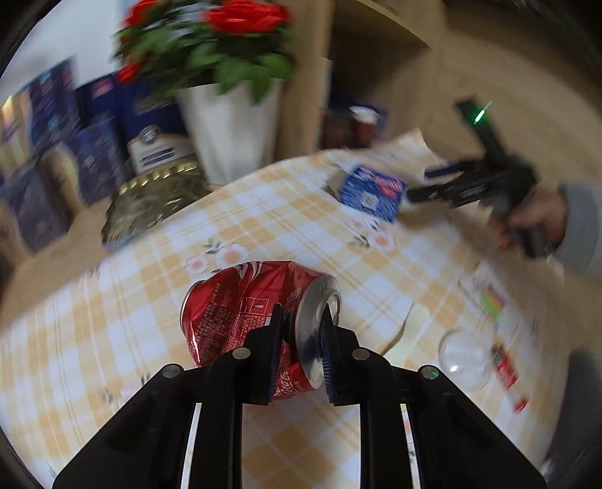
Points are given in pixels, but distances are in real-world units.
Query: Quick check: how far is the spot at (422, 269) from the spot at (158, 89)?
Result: approximately 437 mm
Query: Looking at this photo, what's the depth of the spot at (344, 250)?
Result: approximately 255 mm
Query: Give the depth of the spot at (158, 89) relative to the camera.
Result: approximately 232 mm
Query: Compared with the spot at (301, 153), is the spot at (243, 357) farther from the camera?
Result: no
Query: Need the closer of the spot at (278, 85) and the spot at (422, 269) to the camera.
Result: the spot at (422, 269)
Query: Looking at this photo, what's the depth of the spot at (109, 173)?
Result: approximately 331 mm
